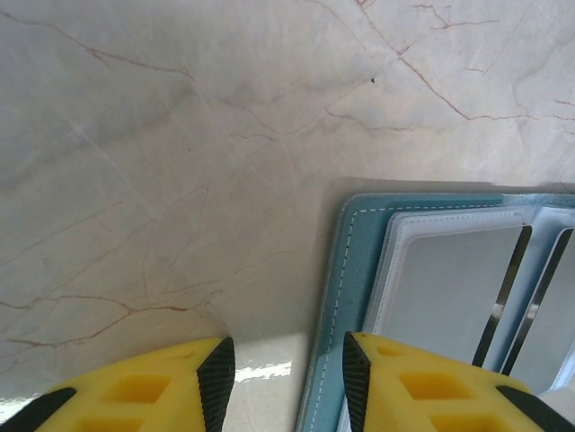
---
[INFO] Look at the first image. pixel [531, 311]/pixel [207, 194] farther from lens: Pixel [531, 311].
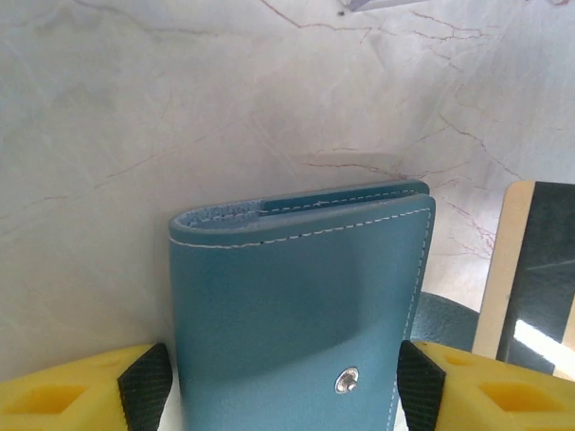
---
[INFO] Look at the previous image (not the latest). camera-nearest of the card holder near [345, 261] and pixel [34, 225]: Pixel [34, 225].
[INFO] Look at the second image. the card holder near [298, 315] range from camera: 8.9 centimetres.
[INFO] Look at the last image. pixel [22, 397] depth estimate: 6.2 centimetres.
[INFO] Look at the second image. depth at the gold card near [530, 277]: 8.8 centimetres.
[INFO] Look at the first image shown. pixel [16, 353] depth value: 6.9 centimetres.
